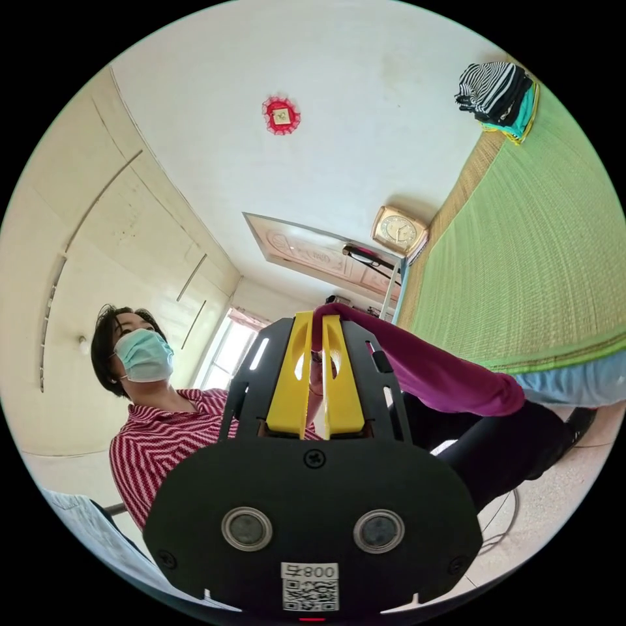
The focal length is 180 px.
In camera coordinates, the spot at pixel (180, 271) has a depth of 1.699 m.
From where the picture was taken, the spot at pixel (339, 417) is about 0.062 m away.
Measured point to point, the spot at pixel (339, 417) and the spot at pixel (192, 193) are 2.006 m apart.
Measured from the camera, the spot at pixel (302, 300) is 2.698 m away.
